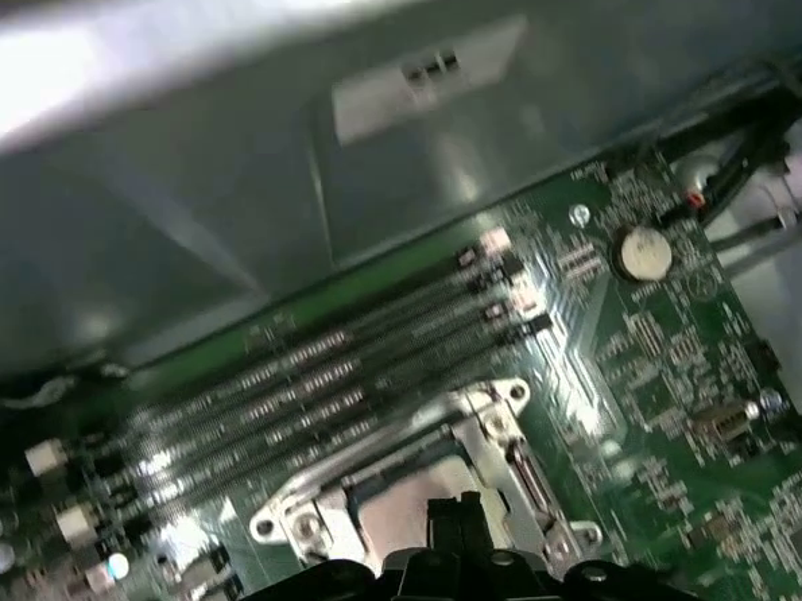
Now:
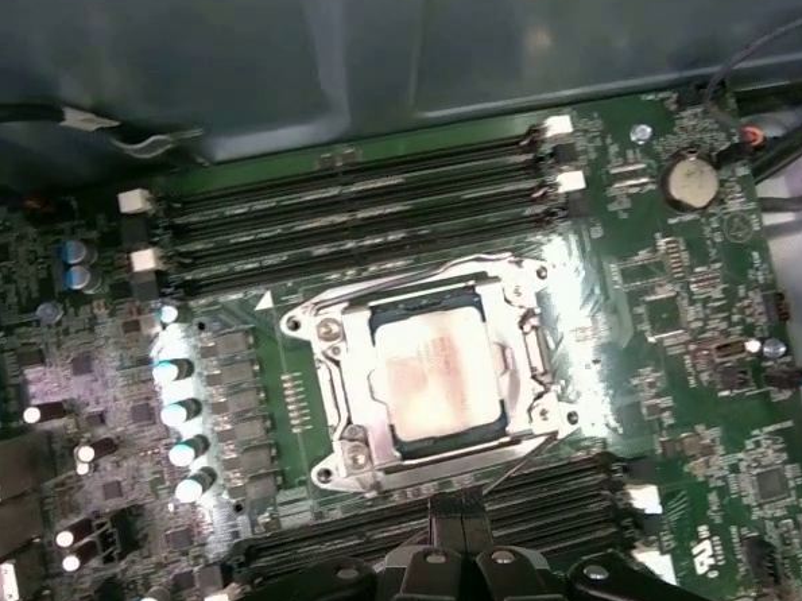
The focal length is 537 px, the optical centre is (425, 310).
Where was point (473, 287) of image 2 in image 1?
[450, 431]
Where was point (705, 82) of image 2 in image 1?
[632, 149]
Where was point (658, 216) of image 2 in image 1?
[620, 295]
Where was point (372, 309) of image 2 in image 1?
[347, 487]
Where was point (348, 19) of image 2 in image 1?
[237, 243]
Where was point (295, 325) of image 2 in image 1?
[267, 528]
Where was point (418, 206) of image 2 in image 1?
[369, 359]
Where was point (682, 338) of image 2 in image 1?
[678, 417]
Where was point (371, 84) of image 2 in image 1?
[283, 266]
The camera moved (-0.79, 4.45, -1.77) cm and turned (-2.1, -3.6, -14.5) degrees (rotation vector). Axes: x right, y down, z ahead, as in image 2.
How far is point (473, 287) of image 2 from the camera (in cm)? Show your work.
Match in image 1: (450, 431)
Lens distortion: small
Corrected for the turn = (450, 431) rotated by (2.1, 3.6, 14.5) degrees = (455, 418)
Disparity in y = 418 - 287 = 131 px
Pixels from centre = 418 - 310 = 108 px
Depth = (focal length * move down - pixels from centre * move ahead) / disparity = (537 * 4.45 - 108 * (-1.77)) / 131 = (2389.65 - (-191.16)) / 131 = 2580.81 / 131 = 19.7 cm
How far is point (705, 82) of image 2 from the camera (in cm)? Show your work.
Match in image 1: (632, 149)
Lens distortion: small
Corrected for the turn = (632, 149) rotated by (2.1, 3.6, 14.5) degrees = (712, 186)
Disparity in y = 186 - 82 = 104 px
Pixels from centre = 186 - 310 = -124 px
Depth = (focal length * move down - pixels from centre * move ahead) / disparity = (537 * 4.45 - (-124) * (-1.77)) / 104 = (2389.65 - 219.48) / 104 = 2170.17 / 104 = 20.9 cm
